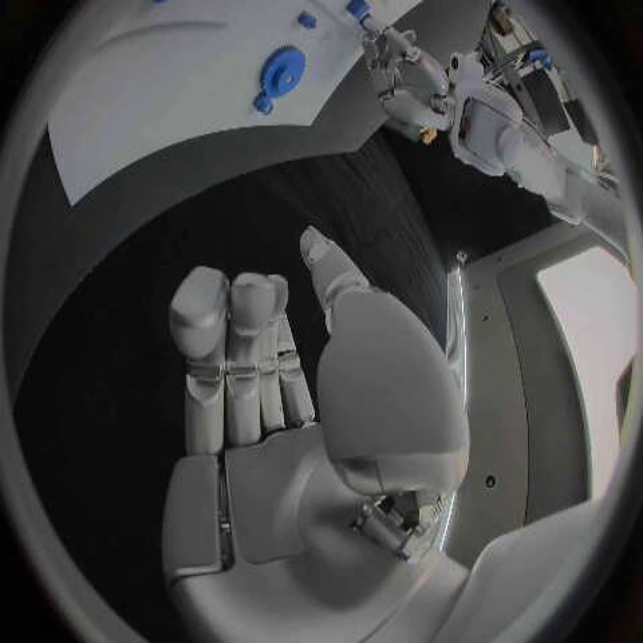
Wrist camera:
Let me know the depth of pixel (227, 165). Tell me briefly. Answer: Its depth is about 23.3 centimeters.
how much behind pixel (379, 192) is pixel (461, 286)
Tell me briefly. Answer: That's about 75.2 centimeters.
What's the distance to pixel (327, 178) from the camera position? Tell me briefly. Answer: That's 103.5 centimeters.
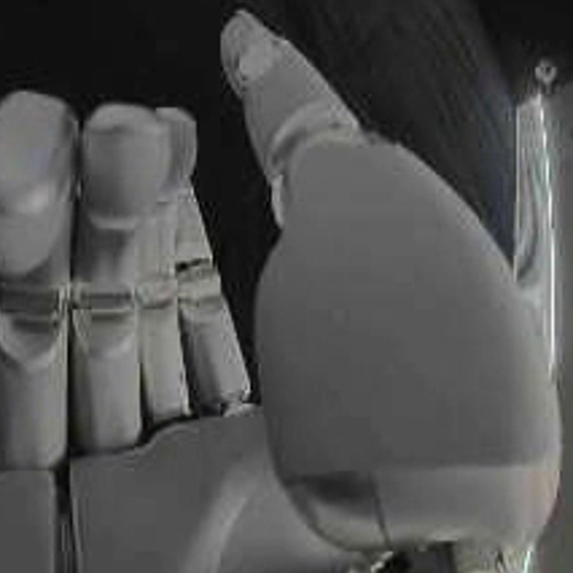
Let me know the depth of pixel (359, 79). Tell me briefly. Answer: Its depth is about 113.6 centimeters.
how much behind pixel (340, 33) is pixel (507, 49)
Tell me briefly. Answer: That's about 122.9 centimeters.
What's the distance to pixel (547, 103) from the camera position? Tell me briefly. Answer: That's 235.5 centimeters.
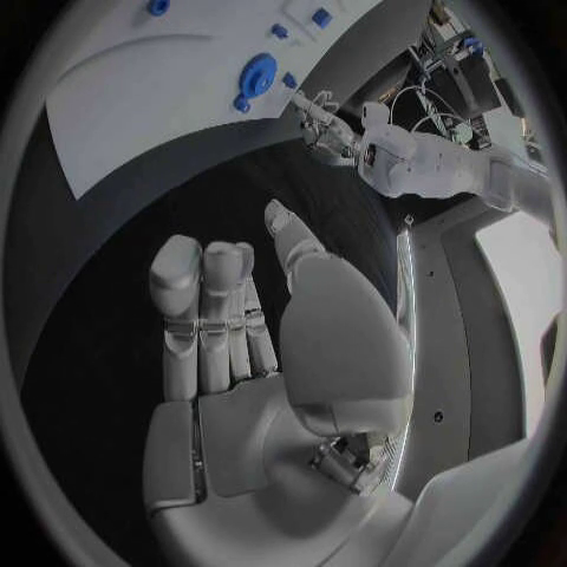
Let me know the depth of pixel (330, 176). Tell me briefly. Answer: Its depth is about 133.3 centimeters.
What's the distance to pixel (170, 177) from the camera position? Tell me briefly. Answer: That's 20.4 centimeters.
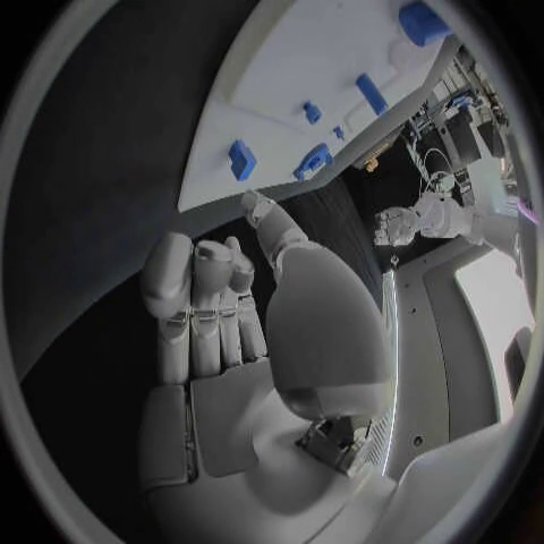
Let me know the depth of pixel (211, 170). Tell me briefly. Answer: Its depth is about 13.2 centimeters.
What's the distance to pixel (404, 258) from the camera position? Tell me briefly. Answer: That's 236.8 centimeters.
